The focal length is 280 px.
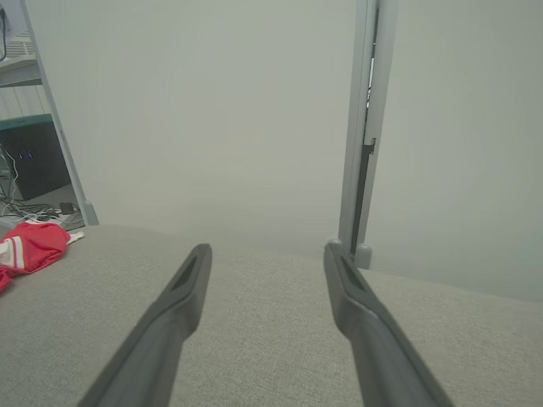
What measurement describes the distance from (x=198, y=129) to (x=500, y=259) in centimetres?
80.0

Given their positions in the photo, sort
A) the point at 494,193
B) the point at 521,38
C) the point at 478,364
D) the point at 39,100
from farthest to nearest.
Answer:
the point at 39,100 → the point at 494,193 → the point at 521,38 → the point at 478,364

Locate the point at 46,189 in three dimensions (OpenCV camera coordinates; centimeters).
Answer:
(-157.6, -10.3, 187.7)

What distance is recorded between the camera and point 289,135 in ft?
2.290

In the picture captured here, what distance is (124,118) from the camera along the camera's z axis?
865mm

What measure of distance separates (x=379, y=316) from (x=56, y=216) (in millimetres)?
1858

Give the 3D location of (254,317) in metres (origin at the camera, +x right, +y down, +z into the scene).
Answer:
(-0.020, 0.132, 0.311)

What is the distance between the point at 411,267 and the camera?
0.699 meters

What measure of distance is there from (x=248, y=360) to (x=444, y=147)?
559mm

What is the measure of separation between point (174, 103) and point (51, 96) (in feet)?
1.655

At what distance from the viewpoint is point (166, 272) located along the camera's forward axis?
0.402 metres

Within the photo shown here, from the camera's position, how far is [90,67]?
0.834 meters

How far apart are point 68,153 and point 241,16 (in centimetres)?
80.7

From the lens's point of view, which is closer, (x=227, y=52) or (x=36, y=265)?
(x=36, y=265)

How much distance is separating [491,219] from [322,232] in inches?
14.63

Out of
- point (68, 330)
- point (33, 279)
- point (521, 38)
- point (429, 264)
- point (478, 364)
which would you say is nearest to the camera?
point (478, 364)

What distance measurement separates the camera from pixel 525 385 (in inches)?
9.14

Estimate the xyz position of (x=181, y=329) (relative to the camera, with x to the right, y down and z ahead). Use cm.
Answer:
(-2.5, 3.5, 7.3)

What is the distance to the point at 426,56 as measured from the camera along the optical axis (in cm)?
54.2

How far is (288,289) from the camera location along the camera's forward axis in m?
0.364

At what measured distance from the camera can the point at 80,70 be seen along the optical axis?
0.850 meters

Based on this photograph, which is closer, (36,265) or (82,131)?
(36,265)

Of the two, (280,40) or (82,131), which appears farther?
(82,131)
